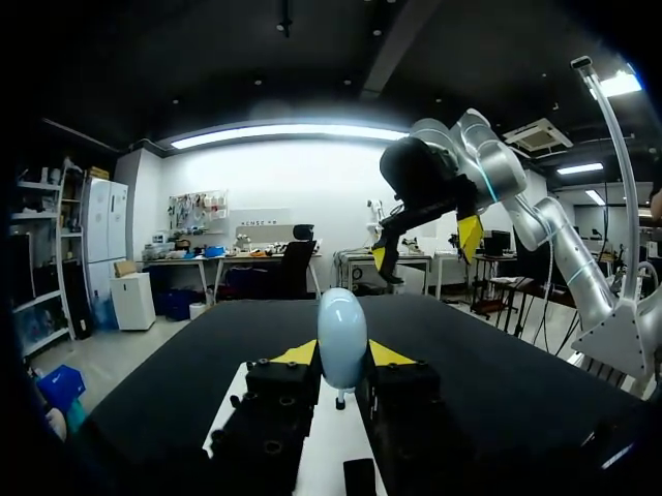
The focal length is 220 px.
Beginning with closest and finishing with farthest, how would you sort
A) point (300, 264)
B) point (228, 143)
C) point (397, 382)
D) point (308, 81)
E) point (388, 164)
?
point (397, 382), point (388, 164), point (300, 264), point (308, 81), point (228, 143)

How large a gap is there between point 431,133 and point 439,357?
378 mm

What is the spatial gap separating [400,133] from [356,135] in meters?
0.63

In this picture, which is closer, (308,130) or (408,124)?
(308,130)

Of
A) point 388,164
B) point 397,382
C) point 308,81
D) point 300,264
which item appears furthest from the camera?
point 308,81

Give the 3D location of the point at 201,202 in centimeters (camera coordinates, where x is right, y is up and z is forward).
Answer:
(-220.8, 88.8, 270.8)

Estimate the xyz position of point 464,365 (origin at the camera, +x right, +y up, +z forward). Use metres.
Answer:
(0.187, -0.165, 0.278)

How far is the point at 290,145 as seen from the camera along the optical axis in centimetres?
289.5

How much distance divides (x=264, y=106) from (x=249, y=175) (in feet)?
3.56

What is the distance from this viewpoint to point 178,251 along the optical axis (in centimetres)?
236.7

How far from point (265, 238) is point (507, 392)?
119.90 inches

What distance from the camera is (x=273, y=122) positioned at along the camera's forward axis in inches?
92.32

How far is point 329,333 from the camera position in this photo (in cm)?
10.5

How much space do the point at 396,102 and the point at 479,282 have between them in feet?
9.74

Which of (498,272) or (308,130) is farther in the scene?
(498,272)

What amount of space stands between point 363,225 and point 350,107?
184.1 cm

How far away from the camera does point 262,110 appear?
2.49 metres

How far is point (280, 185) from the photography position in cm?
290.9

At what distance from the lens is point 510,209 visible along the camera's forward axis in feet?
1.72

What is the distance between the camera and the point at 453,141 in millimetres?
337

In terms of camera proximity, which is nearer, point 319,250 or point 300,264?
point 300,264

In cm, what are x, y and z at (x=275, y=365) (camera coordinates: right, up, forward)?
(-3.0, -4.5, 8.2)

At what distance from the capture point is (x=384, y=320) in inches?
19.42
